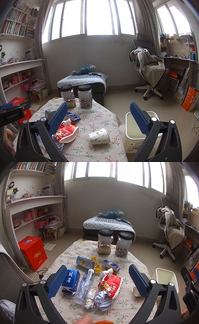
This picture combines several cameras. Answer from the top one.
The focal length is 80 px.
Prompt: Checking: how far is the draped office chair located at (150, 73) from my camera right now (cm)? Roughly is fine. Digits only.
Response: 83

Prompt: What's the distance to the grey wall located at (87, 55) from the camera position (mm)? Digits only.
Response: 1299

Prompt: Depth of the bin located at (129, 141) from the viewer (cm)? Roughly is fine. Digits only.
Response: 27

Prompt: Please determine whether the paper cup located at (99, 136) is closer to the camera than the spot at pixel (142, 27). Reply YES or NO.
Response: YES

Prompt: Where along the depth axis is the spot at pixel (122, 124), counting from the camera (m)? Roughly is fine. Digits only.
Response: 0.65

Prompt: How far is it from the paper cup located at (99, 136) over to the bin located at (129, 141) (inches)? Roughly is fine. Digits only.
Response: 6

